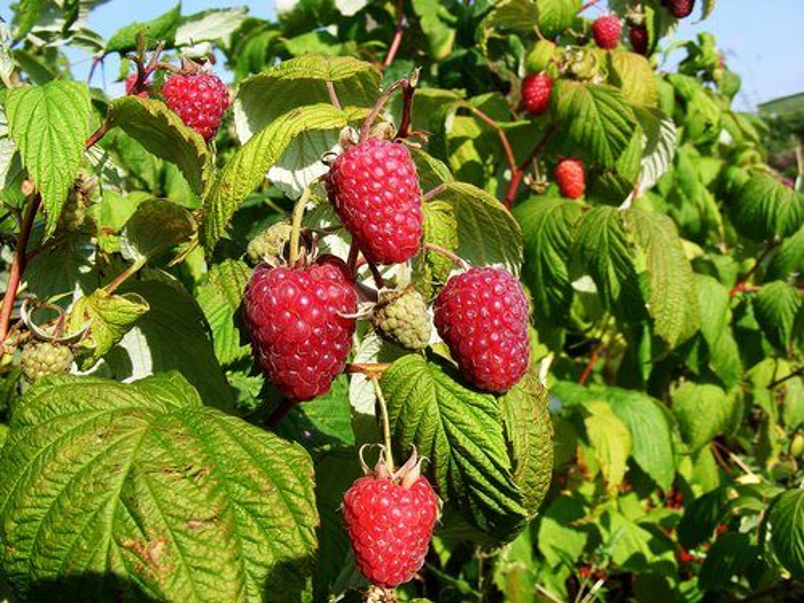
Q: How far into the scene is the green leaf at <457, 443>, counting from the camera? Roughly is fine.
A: approximately 244 millimetres
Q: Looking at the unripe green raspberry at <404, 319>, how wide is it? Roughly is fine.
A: approximately 10 millimetres
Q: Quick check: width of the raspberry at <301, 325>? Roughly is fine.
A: approximately 19 millimetres
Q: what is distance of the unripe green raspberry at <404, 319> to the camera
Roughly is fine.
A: approximately 240 millimetres
